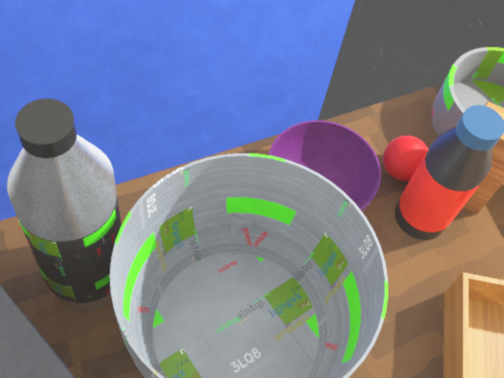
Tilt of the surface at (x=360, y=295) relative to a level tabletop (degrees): 83
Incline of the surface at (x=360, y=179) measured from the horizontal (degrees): 54
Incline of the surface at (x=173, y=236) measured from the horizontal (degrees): 76
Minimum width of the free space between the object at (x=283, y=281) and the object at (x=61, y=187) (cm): 0.9
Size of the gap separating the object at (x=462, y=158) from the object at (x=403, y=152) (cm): 0.5
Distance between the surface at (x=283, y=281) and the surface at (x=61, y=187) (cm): 21.4
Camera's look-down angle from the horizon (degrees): 59
